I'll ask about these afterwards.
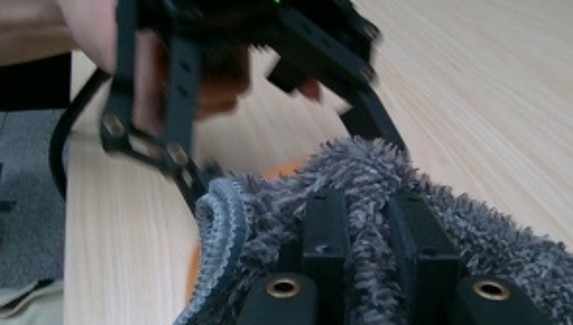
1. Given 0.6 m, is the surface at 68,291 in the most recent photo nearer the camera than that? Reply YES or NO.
YES.
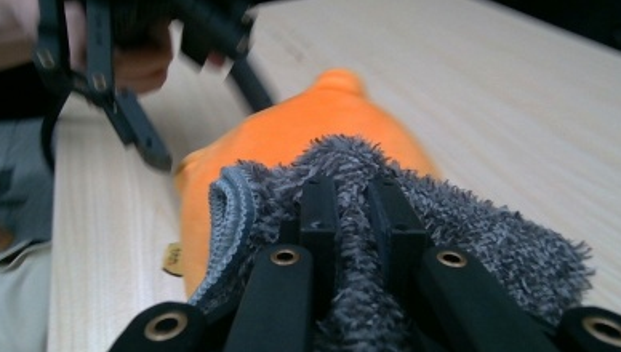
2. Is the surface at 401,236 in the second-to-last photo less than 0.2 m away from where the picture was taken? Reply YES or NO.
YES.
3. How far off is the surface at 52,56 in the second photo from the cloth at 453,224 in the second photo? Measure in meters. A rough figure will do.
Roughly 0.18 m in a straight line.
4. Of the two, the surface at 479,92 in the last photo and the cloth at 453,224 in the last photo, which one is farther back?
I think the surface at 479,92 in the last photo.
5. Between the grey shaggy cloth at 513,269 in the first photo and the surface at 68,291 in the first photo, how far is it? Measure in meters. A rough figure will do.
The distance is about 0.24 m.
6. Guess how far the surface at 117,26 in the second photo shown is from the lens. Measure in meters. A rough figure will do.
Roughly 0.19 m from the viewpoint.
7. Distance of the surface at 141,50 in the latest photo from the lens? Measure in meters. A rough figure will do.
0.21 m from the camera.
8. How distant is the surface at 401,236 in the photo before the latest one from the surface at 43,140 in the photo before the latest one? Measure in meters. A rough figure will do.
Just about 1.70 m.
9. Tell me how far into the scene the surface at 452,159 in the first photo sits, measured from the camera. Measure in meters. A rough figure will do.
That's 0.30 m.
